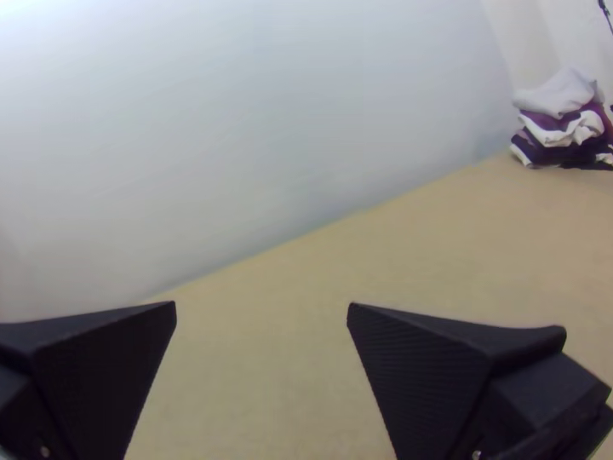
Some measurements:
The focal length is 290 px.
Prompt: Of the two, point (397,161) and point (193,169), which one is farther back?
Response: point (397,161)

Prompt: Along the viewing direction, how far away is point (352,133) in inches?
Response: 25.2 in

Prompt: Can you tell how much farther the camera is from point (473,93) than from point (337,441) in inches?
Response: 24.3 in

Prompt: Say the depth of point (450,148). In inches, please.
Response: 30.3 in

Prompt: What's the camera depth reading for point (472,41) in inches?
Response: 29.9 in

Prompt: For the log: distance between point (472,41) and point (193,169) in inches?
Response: 40.3 in

